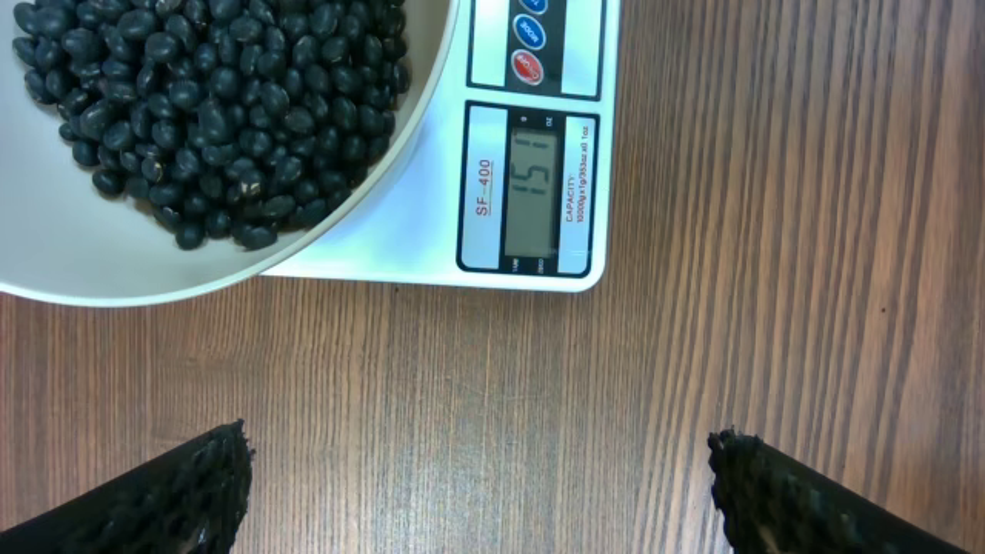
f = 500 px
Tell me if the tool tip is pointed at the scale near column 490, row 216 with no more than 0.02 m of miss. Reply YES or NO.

YES

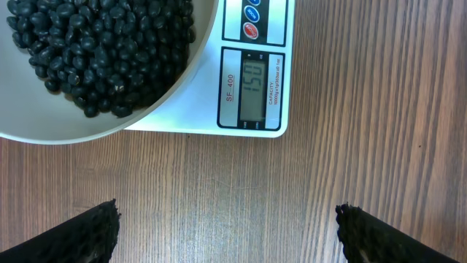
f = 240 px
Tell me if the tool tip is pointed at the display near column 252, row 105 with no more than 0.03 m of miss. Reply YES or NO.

YES

